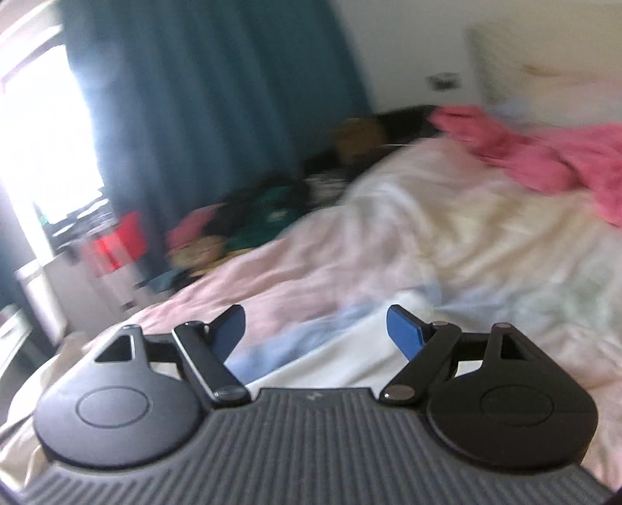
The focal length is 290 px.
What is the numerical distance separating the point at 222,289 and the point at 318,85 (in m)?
1.300

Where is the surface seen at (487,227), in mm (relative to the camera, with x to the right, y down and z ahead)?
(289, -28, 428)

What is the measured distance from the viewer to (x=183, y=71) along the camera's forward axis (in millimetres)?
1145

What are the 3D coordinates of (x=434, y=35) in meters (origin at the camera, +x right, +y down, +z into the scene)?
(0.590, -1.044, 1.086)

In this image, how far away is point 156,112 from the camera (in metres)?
1.171

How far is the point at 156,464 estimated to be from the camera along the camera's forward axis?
0.107 feet

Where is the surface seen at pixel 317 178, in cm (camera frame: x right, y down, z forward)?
(0.4, -28.6, 126.5)

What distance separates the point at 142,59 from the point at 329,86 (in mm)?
1032

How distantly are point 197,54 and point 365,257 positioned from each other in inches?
53.38

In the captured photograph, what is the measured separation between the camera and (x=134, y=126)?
1.153 metres

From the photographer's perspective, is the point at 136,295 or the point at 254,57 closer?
the point at 136,295

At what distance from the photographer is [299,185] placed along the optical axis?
114.3 cm

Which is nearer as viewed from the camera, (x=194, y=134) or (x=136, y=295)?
(x=136, y=295)

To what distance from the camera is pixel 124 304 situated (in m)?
0.934

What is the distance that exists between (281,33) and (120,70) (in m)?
0.880

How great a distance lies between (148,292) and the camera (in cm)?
112.8

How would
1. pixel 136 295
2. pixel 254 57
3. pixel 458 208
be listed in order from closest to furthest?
pixel 458 208
pixel 136 295
pixel 254 57

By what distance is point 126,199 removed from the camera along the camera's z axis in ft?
4.025

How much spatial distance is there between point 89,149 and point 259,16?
113.8cm

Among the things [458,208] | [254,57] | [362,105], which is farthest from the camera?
[362,105]

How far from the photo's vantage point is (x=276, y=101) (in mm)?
1355

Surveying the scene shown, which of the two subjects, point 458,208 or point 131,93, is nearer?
point 458,208

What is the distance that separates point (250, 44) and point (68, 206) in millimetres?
1150
